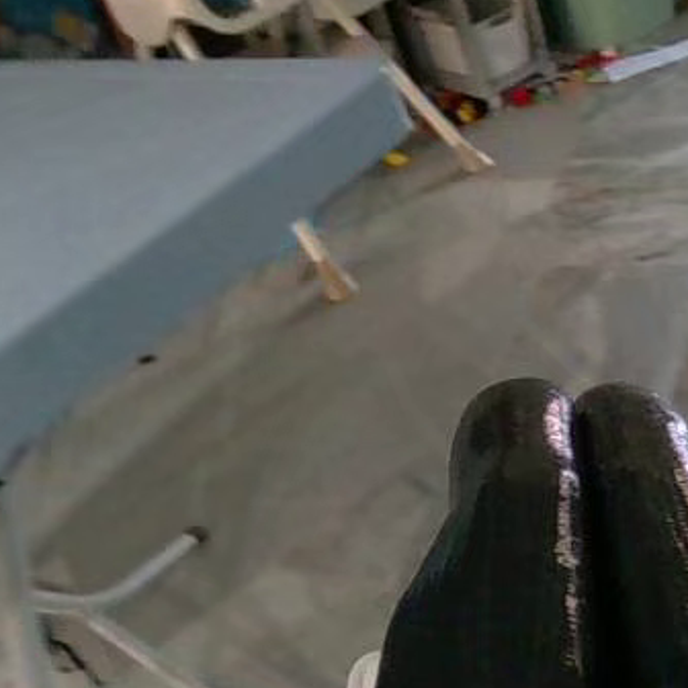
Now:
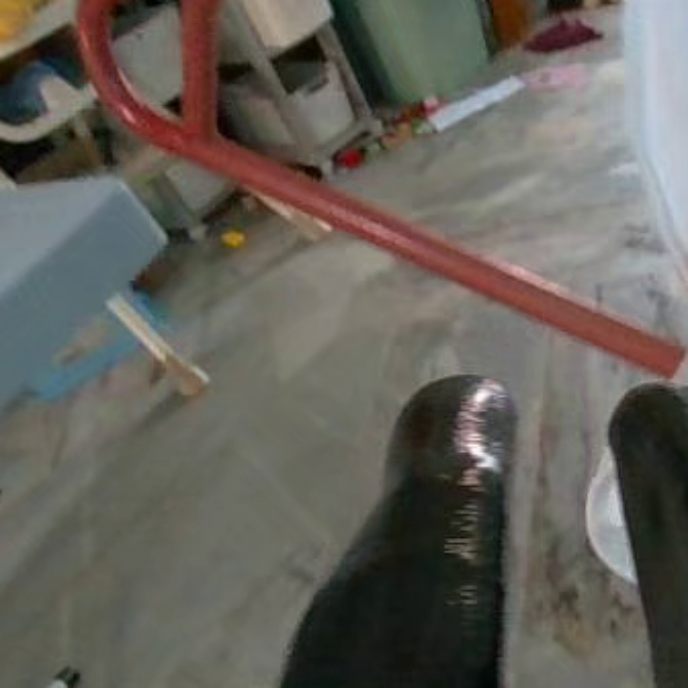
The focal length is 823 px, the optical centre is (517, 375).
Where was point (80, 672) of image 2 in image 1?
[209, 532]
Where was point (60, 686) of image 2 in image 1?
[190, 540]
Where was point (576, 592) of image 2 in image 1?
hidden
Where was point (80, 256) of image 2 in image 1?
[335, 131]
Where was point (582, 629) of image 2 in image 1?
hidden
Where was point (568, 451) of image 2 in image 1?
out of view
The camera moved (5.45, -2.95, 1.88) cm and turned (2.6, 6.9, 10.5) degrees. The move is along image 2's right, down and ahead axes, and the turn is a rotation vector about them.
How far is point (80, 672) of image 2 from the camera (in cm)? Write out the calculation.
Same point in image 1: (209, 532)
Lens distortion: small
Corrected for the turn = (209, 532) rotated by (-2.6, -6.9, -10.5) degrees = (127, 647)
Shift in x = 127 − 80 = 47 px
Pixels from centre = 127 − 517 = -390 px
Depth = (focal length × move right − pixels from centre × move ahead) ÷ shift = (823 × 5.45 − (-390) × 1.88) ÷ 47 = (4485.35 − (-733.2)) ÷ 47 = 5218.55 ÷ 47 = 111.0 cm
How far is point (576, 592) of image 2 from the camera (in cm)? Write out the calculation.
Same point in image 1: hidden, so can't triangulate
Estimated depth ≈ 99.5 cm
